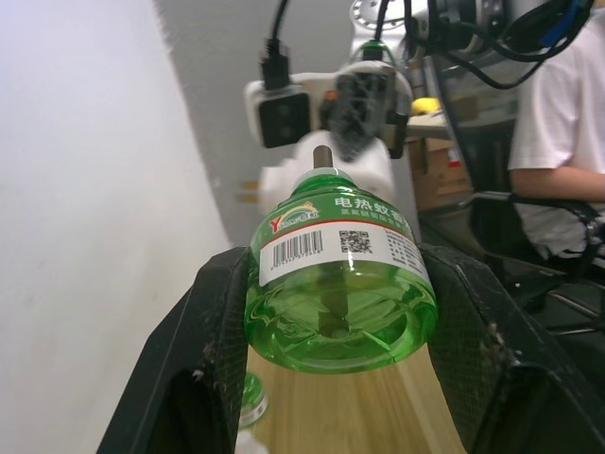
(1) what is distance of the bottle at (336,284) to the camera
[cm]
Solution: 7.1 centimeters
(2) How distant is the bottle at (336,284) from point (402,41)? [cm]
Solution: 27.2 centimeters
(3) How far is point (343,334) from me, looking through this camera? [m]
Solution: 0.083 meters
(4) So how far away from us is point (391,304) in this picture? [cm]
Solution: 7.6 centimeters
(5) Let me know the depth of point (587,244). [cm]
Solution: 83.1 centimeters
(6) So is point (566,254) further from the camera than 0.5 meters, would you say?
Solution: Yes
